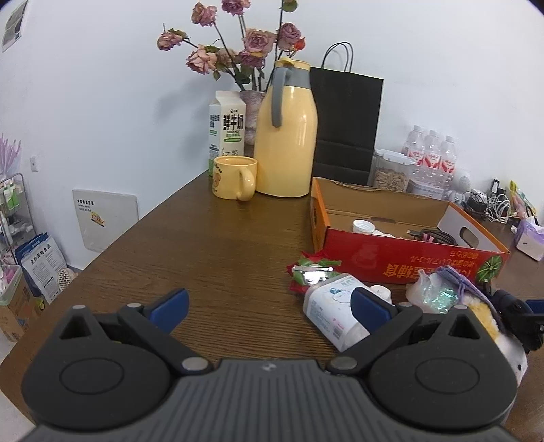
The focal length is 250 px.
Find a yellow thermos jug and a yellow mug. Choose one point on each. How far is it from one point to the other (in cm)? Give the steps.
Yellow thermos jug: at (288, 114), depth ~ 48.4 cm
Yellow mug: at (235, 172), depth ~ 49.8 cm
Offset in the image plane ~ 16.2 cm
Depth offset = 49.8 - 48.4 = 1.4 cm
Distance = sqrt(offset in the image plane**2 + depth offset**2) = sqrt(16.2**2 + 1.4**2) = 16.3 cm
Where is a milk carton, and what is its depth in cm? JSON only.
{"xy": [227, 109], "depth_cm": 56.4}
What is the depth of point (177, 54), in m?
0.665
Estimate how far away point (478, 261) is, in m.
0.277
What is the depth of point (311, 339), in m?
0.227
